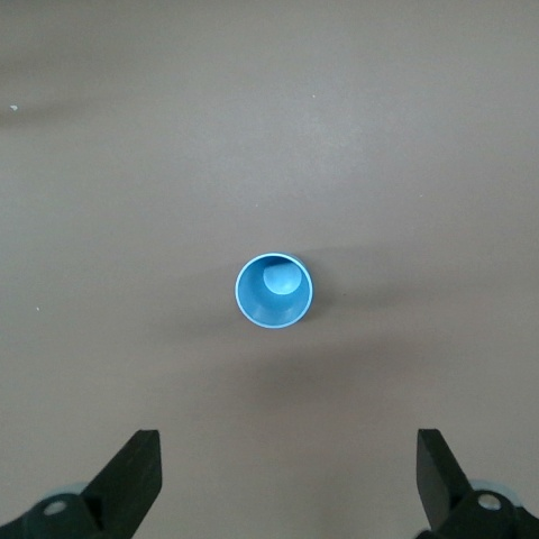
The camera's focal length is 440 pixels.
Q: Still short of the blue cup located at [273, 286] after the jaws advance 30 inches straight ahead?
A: nope
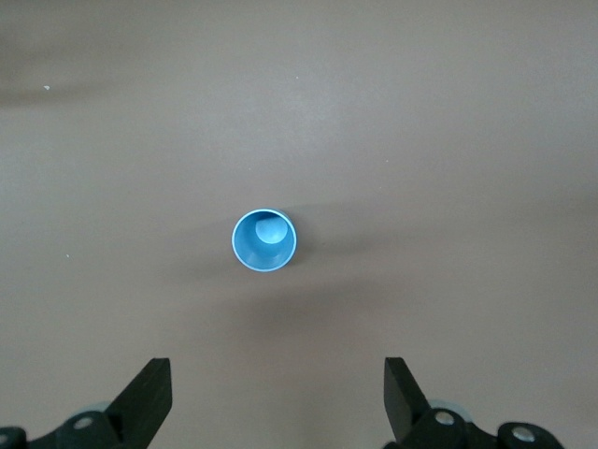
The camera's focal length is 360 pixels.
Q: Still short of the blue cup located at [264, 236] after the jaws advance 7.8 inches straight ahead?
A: yep
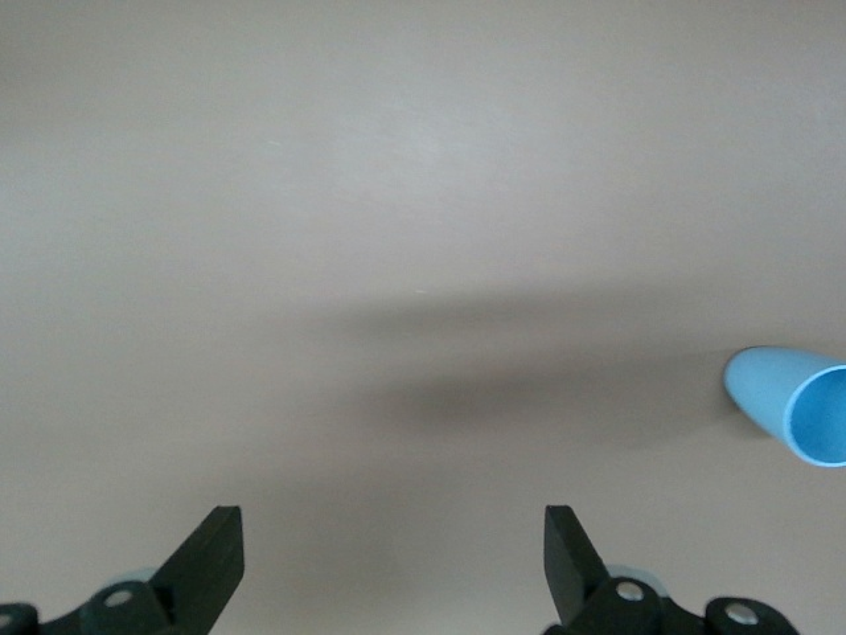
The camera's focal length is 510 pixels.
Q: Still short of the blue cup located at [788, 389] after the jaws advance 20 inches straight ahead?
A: nope
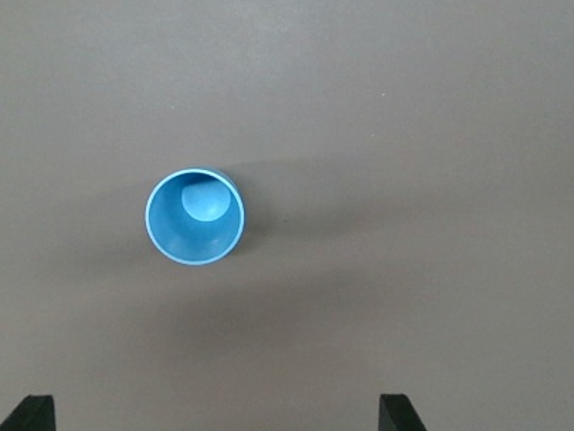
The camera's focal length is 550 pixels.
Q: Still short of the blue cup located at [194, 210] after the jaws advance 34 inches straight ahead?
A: nope
